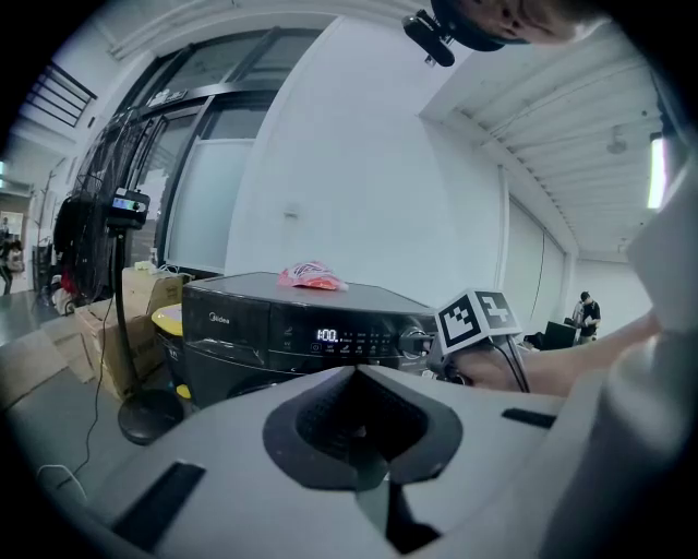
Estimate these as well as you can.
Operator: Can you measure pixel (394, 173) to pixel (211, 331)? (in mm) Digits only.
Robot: 1278
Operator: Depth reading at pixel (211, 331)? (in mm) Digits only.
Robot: 246
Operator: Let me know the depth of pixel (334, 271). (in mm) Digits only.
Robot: 1021
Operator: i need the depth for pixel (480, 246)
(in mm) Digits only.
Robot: 1239
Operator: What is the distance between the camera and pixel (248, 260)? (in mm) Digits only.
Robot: 909
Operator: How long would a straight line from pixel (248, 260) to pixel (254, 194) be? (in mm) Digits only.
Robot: 412
